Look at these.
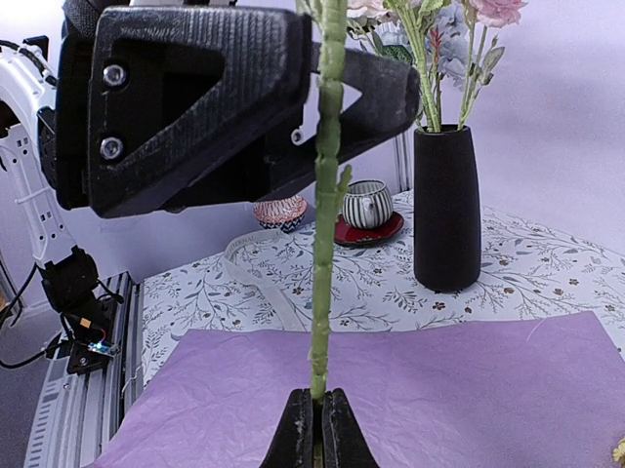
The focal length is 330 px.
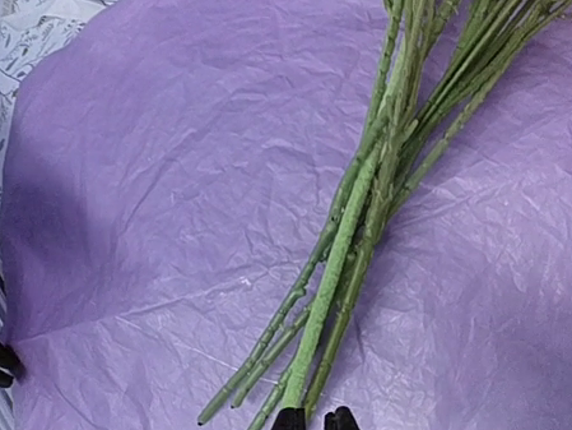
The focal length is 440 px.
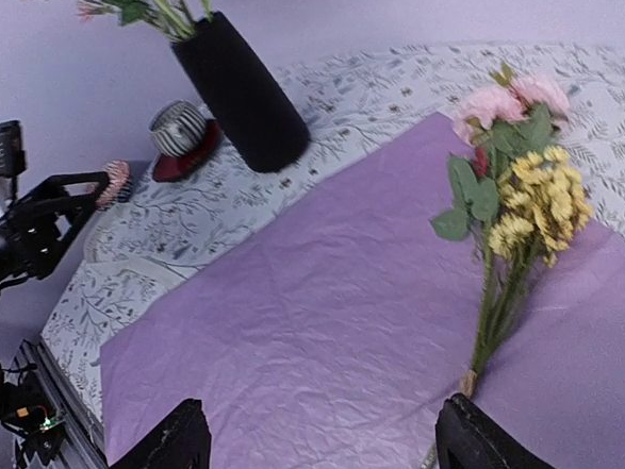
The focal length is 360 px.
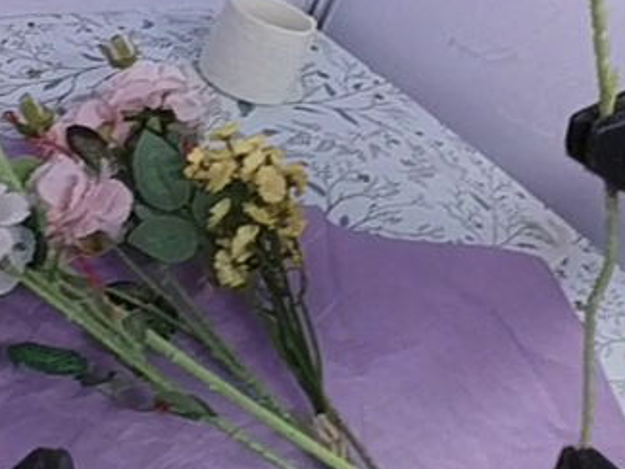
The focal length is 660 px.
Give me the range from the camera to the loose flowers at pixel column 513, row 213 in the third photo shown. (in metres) The estimated depth of the loose flowers at pixel column 513, row 213 in the third photo shown from the camera is 0.257 m.
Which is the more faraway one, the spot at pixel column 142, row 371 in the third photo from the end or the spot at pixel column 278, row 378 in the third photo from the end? Between the spot at pixel column 142, row 371 in the third photo from the end and the spot at pixel column 278, row 378 in the third photo from the end, the one lying at greater depth is the spot at pixel column 142, row 371 in the third photo from the end.
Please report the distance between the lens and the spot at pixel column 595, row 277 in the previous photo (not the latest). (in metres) Along the camera's viewing axis, the spot at pixel column 595, row 277 in the previous photo (not the latest) is 0.224 m out.
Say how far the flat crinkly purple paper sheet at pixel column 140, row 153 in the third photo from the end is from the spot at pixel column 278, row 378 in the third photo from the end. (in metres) In the real scene, the flat crinkly purple paper sheet at pixel column 140, row 153 in the third photo from the end and the spot at pixel column 278, row 378 in the third photo from the end are separated by 0.162 m, point to point.
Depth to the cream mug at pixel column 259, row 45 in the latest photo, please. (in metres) Measured from the camera, the cream mug at pixel column 259, row 45 in the latest photo is 0.600 m away.
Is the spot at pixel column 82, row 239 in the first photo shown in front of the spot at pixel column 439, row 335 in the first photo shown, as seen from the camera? No.
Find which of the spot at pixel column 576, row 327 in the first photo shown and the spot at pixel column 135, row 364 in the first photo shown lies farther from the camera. Out of the spot at pixel column 576, row 327 in the first photo shown and the spot at pixel column 135, row 364 in the first photo shown, the one further from the camera is the spot at pixel column 135, row 364 in the first photo shown.
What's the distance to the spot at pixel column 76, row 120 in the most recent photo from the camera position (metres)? Relative to the camera, the spot at pixel column 76, row 120 in the most recent photo sits at a depth of 0.418 m.
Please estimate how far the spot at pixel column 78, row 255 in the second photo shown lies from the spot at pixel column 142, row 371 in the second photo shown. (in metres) The distance of the spot at pixel column 78, row 255 in the second photo shown from the spot at pixel column 142, row 371 in the second photo shown is about 0.094 m.
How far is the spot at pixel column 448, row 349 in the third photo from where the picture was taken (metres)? Judging by eye, the spot at pixel column 448, row 349 in the third photo is 0.251 m from the camera.
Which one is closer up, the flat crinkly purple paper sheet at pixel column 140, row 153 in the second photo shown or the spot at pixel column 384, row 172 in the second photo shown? Out of the flat crinkly purple paper sheet at pixel column 140, row 153 in the second photo shown and the spot at pixel column 384, row 172 in the second photo shown, closest to the camera is the spot at pixel column 384, row 172 in the second photo shown.
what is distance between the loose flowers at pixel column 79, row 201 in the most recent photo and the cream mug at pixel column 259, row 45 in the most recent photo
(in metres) The segment joining the loose flowers at pixel column 79, row 201 in the most recent photo and the cream mug at pixel column 259, row 45 in the most recent photo has a length of 0.295 m.
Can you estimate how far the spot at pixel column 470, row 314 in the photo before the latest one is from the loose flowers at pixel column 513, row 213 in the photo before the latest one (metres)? The segment joining the loose flowers at pixel column 513, row 213 in the photo before the latest one and the spot at pixel column 470, row 314 in the photo before the latest one has a length of 0.087 m.
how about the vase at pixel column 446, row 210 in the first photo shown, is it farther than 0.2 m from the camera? Yes.
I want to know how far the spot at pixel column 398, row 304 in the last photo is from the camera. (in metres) The distance between the camera and the spot at pixel column 398, row 304 in the last photo comes out to 0.493 m.
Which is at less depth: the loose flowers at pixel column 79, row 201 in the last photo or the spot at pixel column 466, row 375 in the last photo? Of the loose flowers at pixel column 79, row 201 in the last photo and the spot at pixel column 466, row 375 in the last photo, the one in front from the camera's view is the loose flowers at pixel column 79, row 201 in the last photo.
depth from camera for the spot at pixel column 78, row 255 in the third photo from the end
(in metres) The distance between the camera and the spot at pixel column 78, row 255 in the third photo from the end comes out to 0.268 m.
